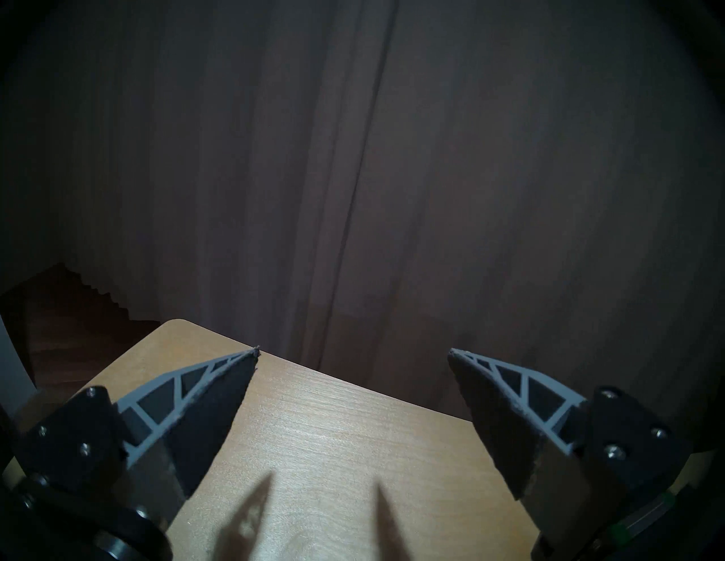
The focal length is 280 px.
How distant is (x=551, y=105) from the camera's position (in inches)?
21.25

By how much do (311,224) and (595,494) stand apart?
825mm

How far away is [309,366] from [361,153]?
78.5cm

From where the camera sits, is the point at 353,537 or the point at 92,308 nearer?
the point at 353,537

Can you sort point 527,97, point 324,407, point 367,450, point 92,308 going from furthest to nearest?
point 92,308 > point 527,97 > point 324,407 > point 367,450

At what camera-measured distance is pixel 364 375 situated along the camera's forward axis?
101.7 cm

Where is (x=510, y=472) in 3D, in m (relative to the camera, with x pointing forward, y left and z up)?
(0.068, -0.043, -0.055)

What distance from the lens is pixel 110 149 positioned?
2.915 feet

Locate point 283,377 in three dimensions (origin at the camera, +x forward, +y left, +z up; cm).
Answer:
(31.3, 8.7, -11.4)

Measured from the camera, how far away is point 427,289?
2.655ft

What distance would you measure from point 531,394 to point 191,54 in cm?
109.0

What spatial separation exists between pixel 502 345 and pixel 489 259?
0.951ft

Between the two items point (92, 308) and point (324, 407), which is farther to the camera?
point (92, 308)

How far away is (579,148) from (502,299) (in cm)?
43.5

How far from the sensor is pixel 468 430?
0.30 metres

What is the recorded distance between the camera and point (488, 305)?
780 mm

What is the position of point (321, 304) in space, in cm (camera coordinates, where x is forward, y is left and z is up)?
(92.7, 12.5, -8.6)

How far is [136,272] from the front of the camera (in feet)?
3.64

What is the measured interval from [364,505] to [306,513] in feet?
0.16

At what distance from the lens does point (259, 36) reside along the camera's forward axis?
2.068 ft

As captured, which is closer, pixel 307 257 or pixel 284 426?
pixel 284 426

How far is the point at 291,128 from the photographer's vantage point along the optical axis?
716 millimetres

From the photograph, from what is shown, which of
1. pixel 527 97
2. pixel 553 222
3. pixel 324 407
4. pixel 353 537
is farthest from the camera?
pixel 553 222
